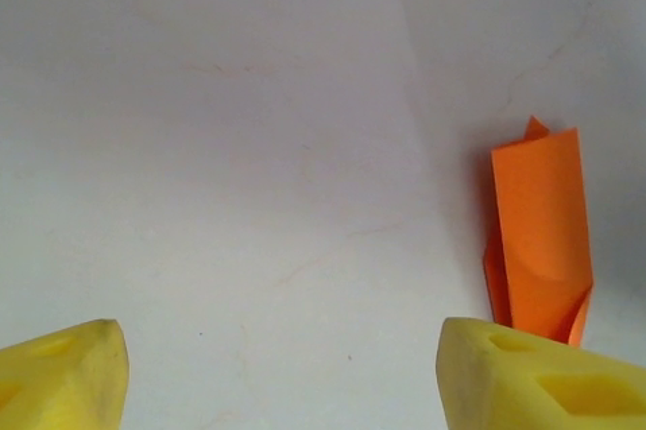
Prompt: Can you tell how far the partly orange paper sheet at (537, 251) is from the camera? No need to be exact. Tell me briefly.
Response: The depth is 11 inches.

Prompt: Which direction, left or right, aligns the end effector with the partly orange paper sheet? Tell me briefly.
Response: Right, as far as I can tell.

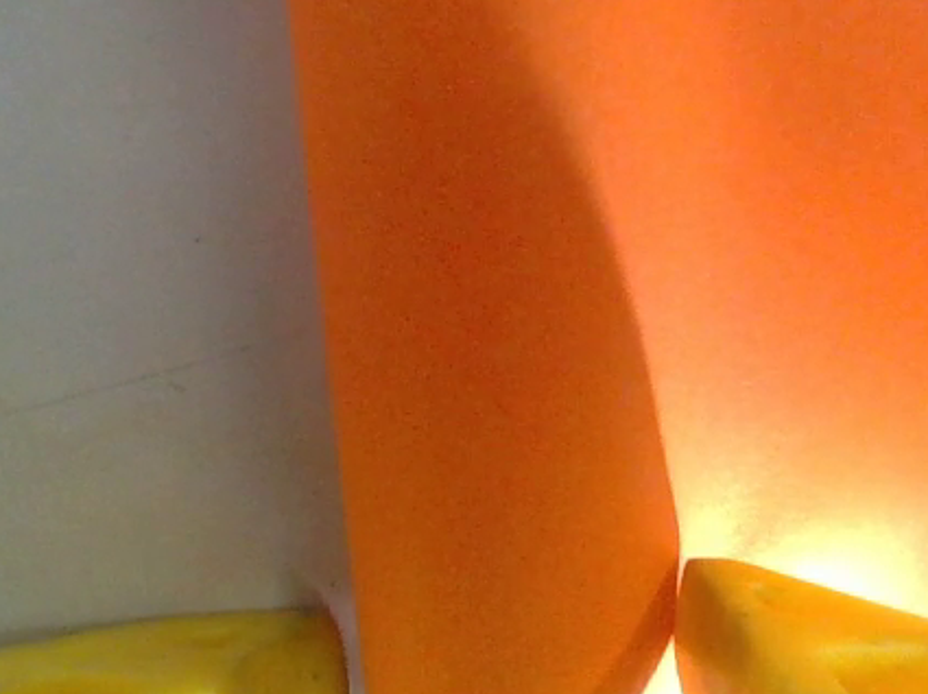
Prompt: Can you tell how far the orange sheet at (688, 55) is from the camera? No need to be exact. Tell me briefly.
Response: The depth is 3 inches.

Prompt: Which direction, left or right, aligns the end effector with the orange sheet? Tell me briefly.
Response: Right, as far as I can tell.

